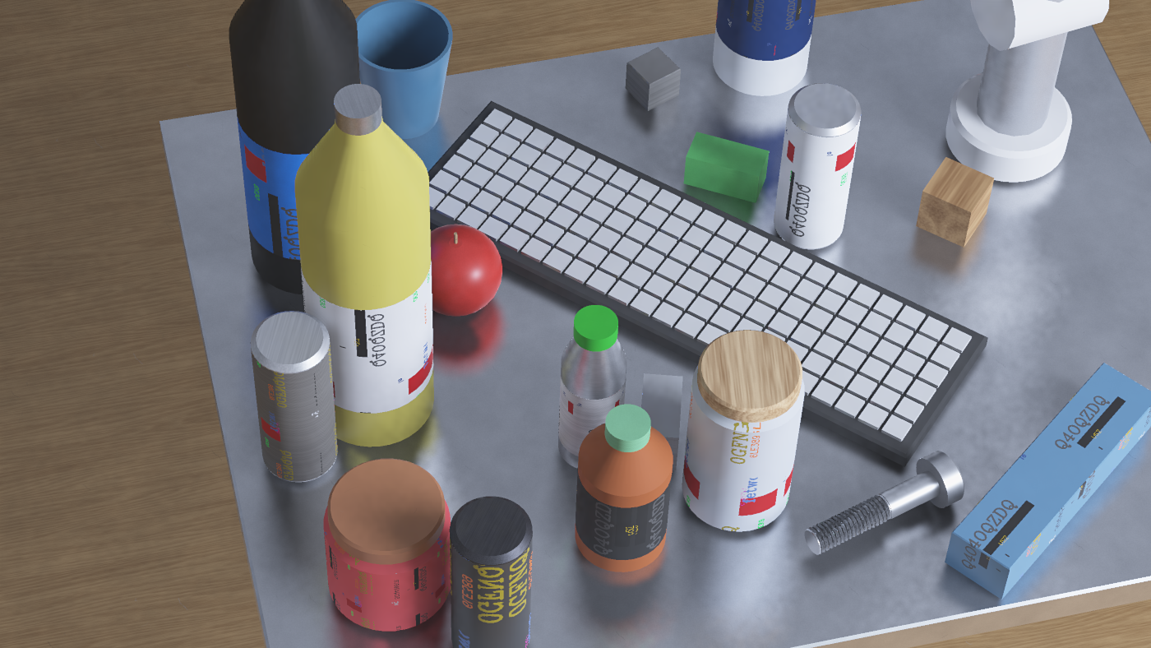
Straight-line distance, the can at <491, 574> to the block at <726, 167>: 0.47 m.
The z-distance from the camera to the point at <660, 235> is 2.04 m.
In this image, the point at <1062, 621> is behind the bolt at <892, 502> by roughly 0.71 m.
Relative to the camera, the can at <491, 574> sits at a depth of 1.73 m.
The block at <726, 167> is at a depth of 2.07 m.
